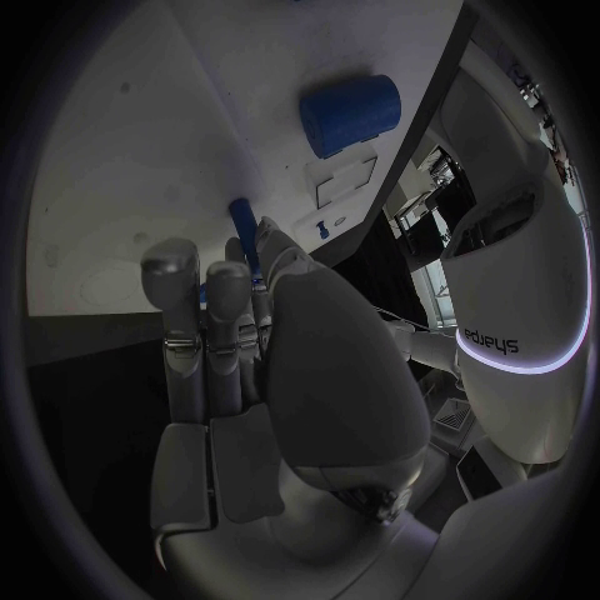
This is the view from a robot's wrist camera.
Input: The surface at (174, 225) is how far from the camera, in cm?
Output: approx. 9.6 cm
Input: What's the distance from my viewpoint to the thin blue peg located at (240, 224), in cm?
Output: approx. 11.5 cm
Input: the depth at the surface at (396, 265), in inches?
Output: approx. 54.5 in
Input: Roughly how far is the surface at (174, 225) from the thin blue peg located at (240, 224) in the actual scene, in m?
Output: approx. 0.049 m
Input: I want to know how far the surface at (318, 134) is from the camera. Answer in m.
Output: approx. 0.078 m
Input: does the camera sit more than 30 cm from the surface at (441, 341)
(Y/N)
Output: Y
